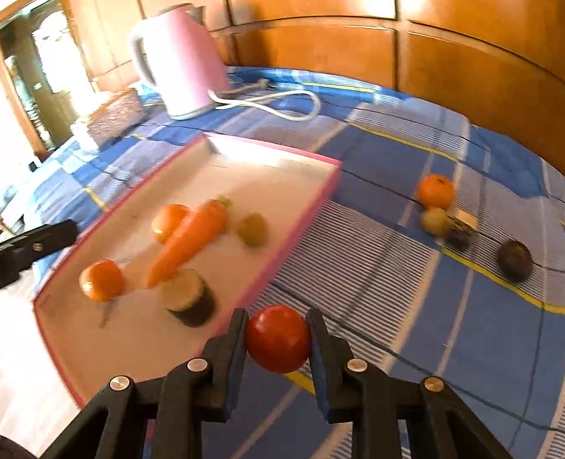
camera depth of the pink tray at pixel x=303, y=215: 199 millimetres
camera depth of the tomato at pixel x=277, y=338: 95 millimetres
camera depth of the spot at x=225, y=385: 67 millimetres
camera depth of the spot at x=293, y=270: 201 millimetres
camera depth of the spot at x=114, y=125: 480 millimetres
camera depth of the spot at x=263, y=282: 180 millimetres
